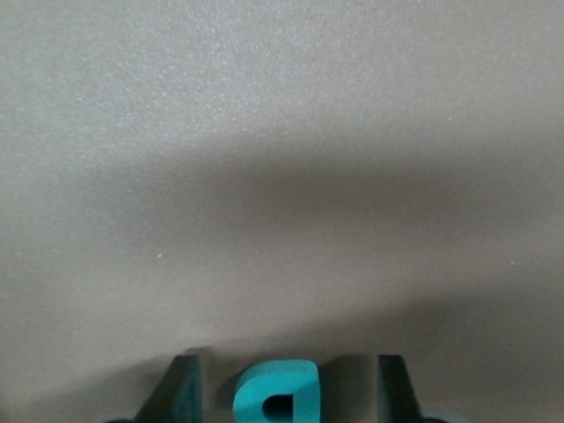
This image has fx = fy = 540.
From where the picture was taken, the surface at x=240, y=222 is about 16 cm away.
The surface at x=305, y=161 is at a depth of 15 cm.
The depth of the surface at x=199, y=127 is 15 cm.
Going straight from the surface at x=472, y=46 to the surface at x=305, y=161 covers 6 cm.
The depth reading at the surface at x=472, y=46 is 15 cm.
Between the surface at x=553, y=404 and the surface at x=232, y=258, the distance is 11 cm.
